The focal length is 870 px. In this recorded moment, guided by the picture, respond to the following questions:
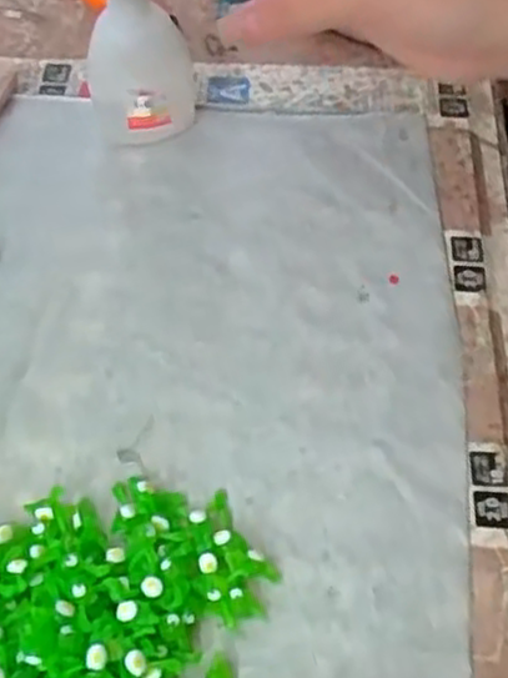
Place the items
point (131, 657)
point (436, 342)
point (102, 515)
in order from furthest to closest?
1. point (436, 342)
2. point (102, 515)
3. point (131, 657)

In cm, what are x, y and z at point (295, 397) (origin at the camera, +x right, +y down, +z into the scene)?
(1.5, 2.1, 32.7)

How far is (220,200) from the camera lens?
37.7 cm

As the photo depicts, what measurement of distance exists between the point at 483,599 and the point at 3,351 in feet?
0.64

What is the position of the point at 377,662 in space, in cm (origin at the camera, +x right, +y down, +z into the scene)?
(3.8, 10.0, 28.0)

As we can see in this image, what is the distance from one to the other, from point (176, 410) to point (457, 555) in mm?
110

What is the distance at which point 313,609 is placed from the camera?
0.947 feet

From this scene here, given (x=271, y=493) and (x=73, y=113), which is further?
(x=73, y=113)

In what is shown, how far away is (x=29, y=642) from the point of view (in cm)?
26.2

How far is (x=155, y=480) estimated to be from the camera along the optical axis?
0.31m

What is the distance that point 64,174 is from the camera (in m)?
0.39

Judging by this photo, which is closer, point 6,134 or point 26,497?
point 26,497

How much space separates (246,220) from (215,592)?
0.514 feet

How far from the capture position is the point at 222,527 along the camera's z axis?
0.30m

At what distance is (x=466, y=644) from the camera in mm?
281

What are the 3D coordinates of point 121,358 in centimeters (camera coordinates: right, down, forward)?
(-5.1, 0.7, 33.6)

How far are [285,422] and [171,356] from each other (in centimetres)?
5.1

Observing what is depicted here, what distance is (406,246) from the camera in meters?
0.36

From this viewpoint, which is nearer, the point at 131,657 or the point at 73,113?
the point at 131,657

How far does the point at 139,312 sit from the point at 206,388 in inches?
1.71

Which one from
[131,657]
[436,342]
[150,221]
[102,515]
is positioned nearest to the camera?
[131,657]

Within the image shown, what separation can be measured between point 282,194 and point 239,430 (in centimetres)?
11.1

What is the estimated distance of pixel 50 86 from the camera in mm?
417
